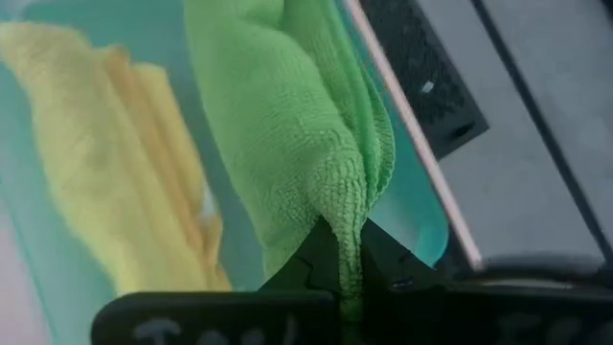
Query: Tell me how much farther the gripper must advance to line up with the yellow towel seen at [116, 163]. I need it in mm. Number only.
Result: 72
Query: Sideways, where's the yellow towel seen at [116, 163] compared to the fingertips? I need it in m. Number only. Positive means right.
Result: -0.121
